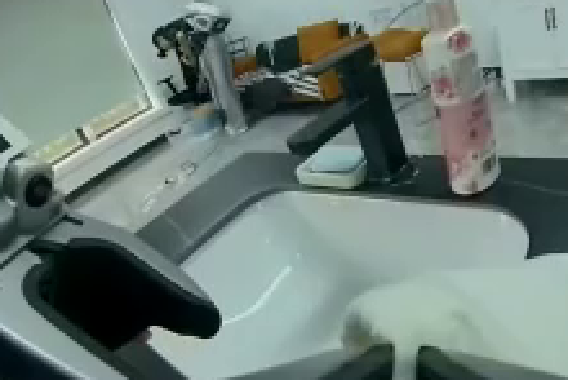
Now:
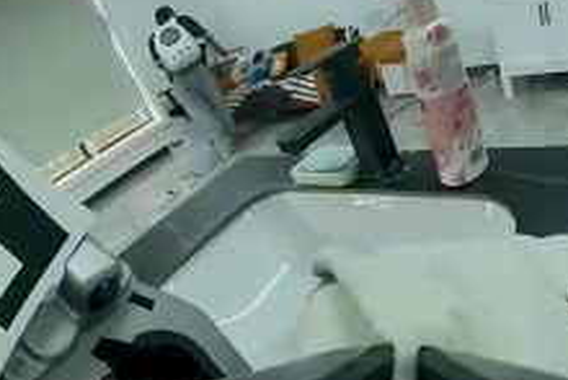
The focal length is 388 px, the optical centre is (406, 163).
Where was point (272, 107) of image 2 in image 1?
[272, 99]
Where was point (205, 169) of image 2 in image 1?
[201, 159]
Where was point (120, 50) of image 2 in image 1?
[121, 35]
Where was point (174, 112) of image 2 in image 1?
[174, 100]
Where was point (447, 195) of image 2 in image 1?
[457, 203]
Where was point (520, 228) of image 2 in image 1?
[534, 243]
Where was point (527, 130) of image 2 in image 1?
[529, 134]
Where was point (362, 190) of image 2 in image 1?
[369, 193]
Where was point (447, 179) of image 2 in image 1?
[459, 187]
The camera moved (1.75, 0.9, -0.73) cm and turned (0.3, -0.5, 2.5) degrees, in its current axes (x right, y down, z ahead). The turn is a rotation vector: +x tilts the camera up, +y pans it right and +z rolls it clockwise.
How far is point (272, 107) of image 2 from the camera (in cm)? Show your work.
Match in image 1: (272, 99)
Lens distortion: small
Corrected for the turn = (272, 99) rotated by (-0.3, 0.5, -2.5) degrees = (273, 107)
Disparity in x = 273 − 272 = 1 px, too small to triangulate
Depth ≈ 348.7 cm
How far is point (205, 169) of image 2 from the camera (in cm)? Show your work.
Match in image 1: (201, 159)
Lens distortion: too large to triangulate
Depth ≈ 330.8 cm
